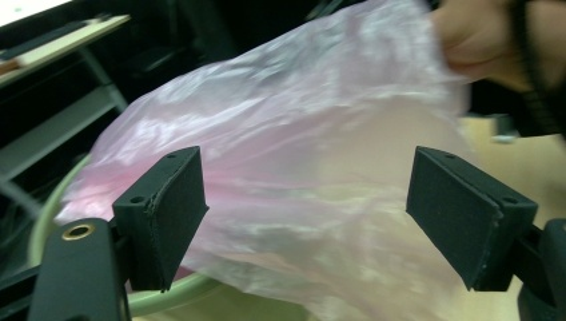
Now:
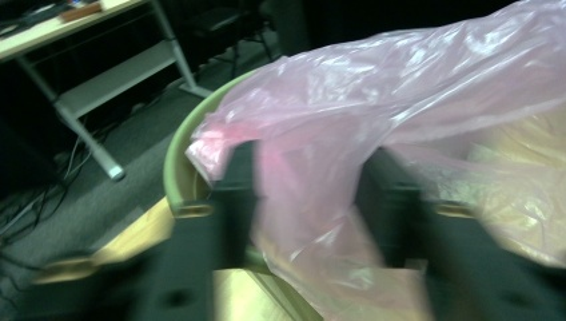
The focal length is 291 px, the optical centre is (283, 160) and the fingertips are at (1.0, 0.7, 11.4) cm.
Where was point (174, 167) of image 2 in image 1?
[41, 236]
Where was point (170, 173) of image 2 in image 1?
[36, 240]
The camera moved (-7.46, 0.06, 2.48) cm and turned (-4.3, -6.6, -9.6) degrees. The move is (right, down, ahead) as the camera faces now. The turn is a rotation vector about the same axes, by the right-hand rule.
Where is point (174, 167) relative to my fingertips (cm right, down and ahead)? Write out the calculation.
Same point in image 1: (41, 236)
Lens distortion: small
Without the rotation = (41, 236) rotated by (4.3, 6.6, 9.6) degrees = (89, 173)
Shift in x = 89 - 174 = -85 px
Pixels from centre = 89 - 283 = -194 px
Depth = (focal length * move right - pixels from centre * move ahead) / shift = (291 * (-7.46) - (-194) * 2.48) / (-85) = (-2170.86 - (-481.12)) / (-85) = -1689.74 / (-85) = 19.9 cm
Right of the camera = (x - centre x) * depth / focal length = (174 - 283) * 19.9 / 291 = -7.5 cm
Down from the camera = (y - centre y) * depth / focal length = (167 - 160) * 19.9 / 291 = 0.5 cm
From the fingertips = (right, down, depth) - fingertips = (-7.5, 0.5, 19.9) - (1.0, 0.7, 11.4) = (-8.5, -0.2, 8.5) cm
Would closing now pinch that exact spot? no
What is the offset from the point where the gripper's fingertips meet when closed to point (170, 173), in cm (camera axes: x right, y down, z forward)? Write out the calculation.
Same point in image 1: (36, 240)
Lens distortion: small
Without the rotation = (36, 240) rotated by (4.3, 6.6, 9.6) degrees = (84, 176)
Shift in x = 84 - 170 = -86 px
Pixels from centre = 84 - 283 = -199 px
Depth = (focal length * move right - pixels from centre * move ahead) / shift = (291 * (-7.46) - (-199) * 2.48) / (-86) = (-2170.86 - (-493.52)) / (-86) = -1677.34 / (-86) = 19.5 cm
Right of the camera = (x - centre x) * depth / focal length = (170 - 283) * 19.5 / 291 = -7.6 cm
Down from the camera = (y - centre y) * depth / focal length = (173 - 160) * 19.5 / 291 = 0.9 cm
From the fingertips = (right, down, depth) - fingertips = (-7.6, 0.9, 19.5) - (1.0, 0.7, 11.4) = (-8.6, 0.2, 8.1) cm
Would closing now pinch that exact spot? no
